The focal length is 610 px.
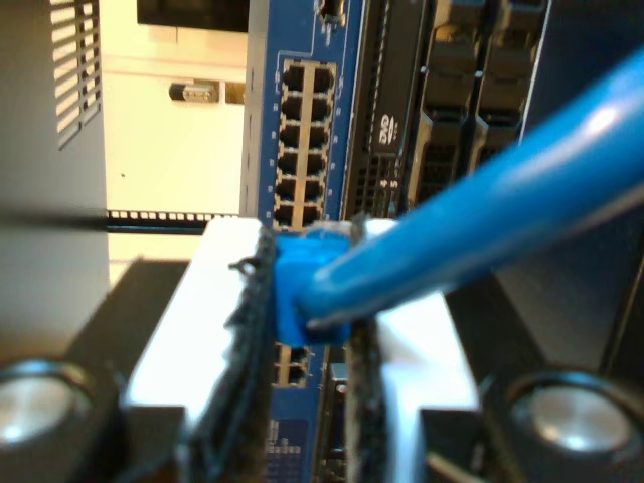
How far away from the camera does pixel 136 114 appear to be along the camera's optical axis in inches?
108.46

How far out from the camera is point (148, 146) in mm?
2730

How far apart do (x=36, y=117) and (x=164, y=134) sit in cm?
243.5

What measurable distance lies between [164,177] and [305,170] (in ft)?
8.237

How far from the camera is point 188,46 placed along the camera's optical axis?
9.360 ft

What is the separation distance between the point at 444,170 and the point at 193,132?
8.737 feet

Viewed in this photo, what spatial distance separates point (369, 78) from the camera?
0.953 feet

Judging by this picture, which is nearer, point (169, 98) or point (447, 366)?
point (447, 366)

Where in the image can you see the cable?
[523,191]

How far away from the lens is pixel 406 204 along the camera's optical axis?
1.044 ft

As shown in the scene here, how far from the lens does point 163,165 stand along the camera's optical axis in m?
2.727

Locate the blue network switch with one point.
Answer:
[302, 141]

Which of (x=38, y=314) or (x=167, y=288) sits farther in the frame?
(x=38, y=314)

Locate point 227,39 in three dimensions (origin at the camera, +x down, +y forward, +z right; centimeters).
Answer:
(-93.5, 288.4, -47.4)

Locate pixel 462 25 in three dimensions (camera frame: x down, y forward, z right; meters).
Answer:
(-0.099, 0.286, 0.062)

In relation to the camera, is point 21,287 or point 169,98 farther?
point 169,98

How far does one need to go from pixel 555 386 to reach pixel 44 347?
0.488 m

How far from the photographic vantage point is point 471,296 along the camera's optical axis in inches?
3.31

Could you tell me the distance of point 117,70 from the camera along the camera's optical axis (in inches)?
110.04
